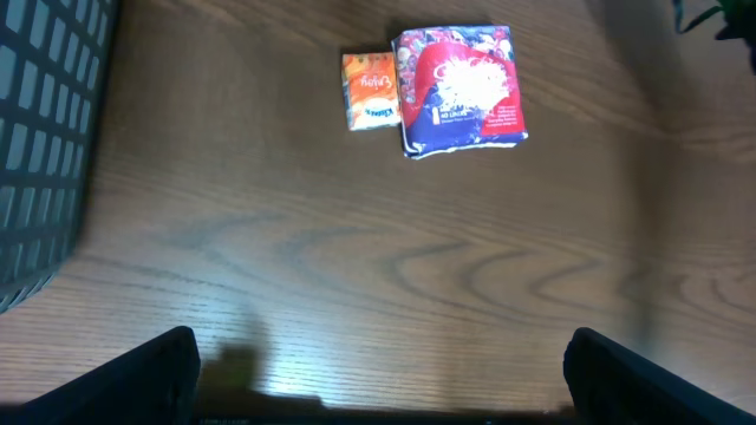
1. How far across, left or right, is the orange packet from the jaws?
11 millimetres left
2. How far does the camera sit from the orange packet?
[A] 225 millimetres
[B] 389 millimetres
B
